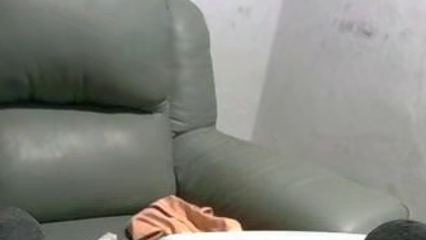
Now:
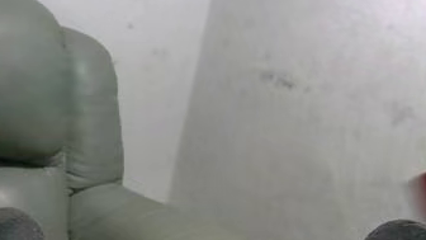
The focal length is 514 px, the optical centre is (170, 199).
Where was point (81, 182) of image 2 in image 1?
[182, 126]
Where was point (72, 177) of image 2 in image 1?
[175, 122]
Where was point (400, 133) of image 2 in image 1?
out of view
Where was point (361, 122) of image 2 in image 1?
out of view
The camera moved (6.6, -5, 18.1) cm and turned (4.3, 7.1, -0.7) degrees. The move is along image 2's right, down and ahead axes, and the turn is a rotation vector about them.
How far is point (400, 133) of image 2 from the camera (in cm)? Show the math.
In image 1: out of view, so can't triangulate
Estimated depth ≈ 104.3 cm
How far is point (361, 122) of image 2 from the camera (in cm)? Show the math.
In image 1: out of view, so can't triangulate
Estimated depth ≈ 111.0 cm
